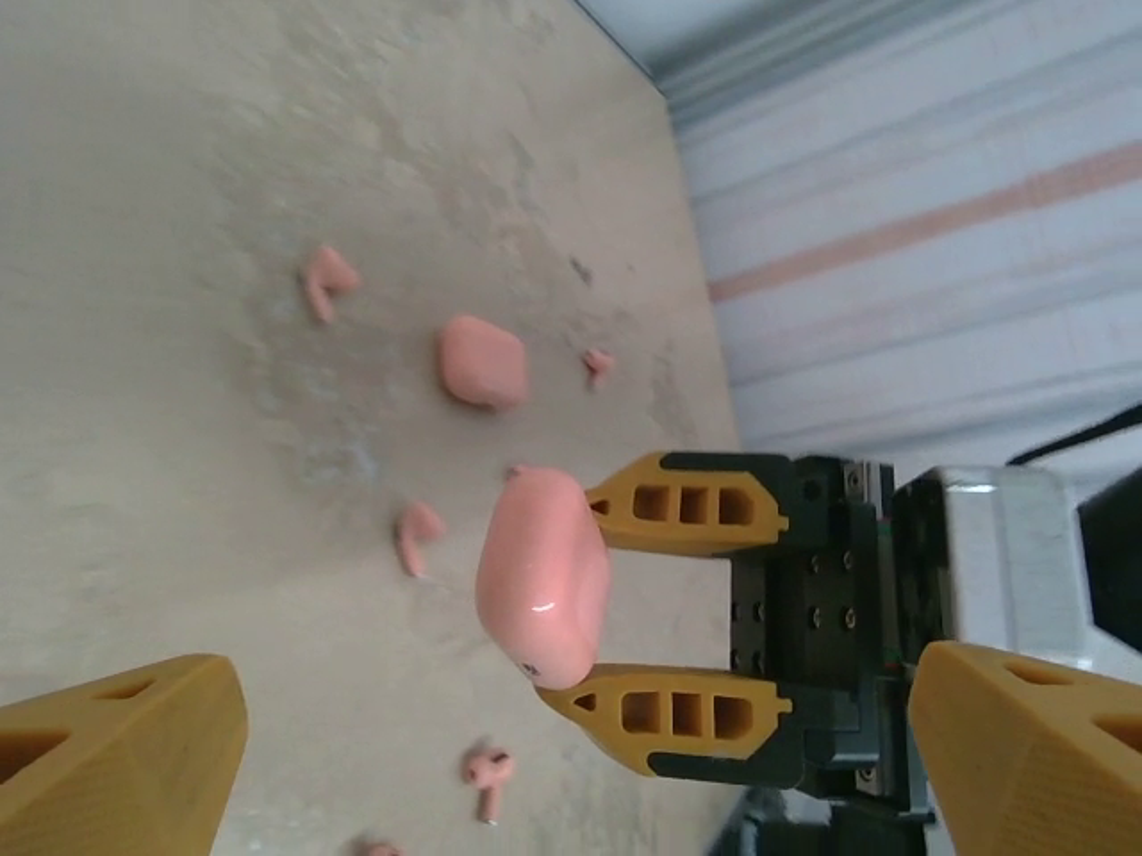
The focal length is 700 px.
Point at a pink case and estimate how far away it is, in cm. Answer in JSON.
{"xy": [545, 562], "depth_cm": 15.7}
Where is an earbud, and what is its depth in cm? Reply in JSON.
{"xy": [489, 767], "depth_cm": 32.0}
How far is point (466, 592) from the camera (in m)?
0.34
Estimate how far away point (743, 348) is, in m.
0.86
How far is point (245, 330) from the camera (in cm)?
26.3
